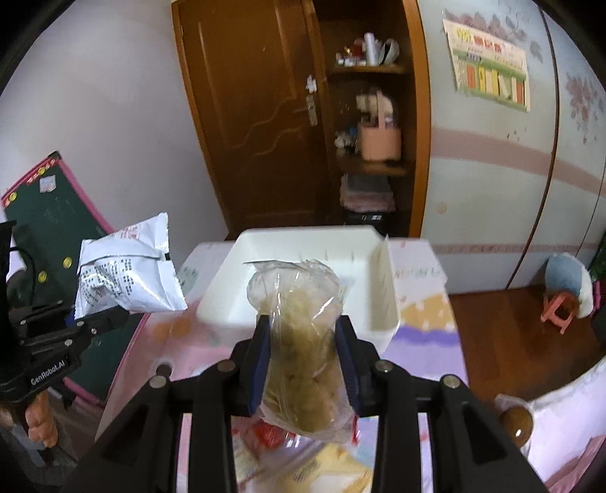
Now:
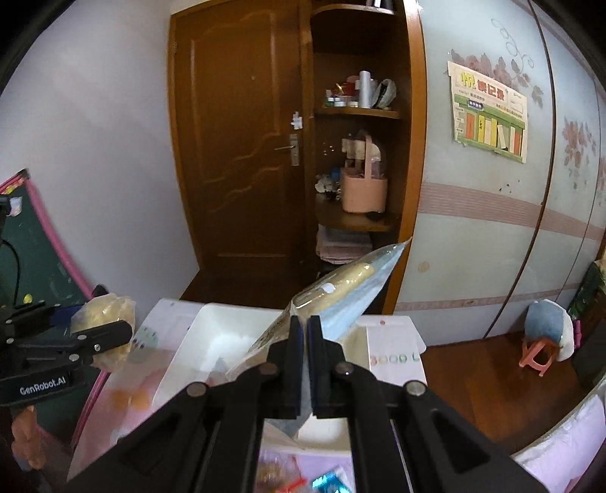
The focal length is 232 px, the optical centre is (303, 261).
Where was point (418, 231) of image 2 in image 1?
[433, 174]
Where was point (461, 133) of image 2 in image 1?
[463, 83]
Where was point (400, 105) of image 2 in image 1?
[404, 61]
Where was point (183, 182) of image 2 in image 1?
[207, 151]
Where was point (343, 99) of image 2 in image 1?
[352, 60]
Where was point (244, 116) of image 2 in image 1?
[260, 84]
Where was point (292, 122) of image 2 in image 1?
[307, 86]
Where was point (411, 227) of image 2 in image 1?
[426, 170]
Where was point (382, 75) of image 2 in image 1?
[385, 35]
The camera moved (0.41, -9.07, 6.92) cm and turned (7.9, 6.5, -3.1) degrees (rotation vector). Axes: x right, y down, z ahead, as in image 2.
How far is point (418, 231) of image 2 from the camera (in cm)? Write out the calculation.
Match in image 1: (433, 174)
Lens distortion: too large to triangulate
Estimated depth ~ 76.4 cm
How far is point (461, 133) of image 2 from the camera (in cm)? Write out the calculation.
Match in image 1: (463, 83)
Lens distortion: too large to triangulate
Estimated depth ~ 54.7 cm
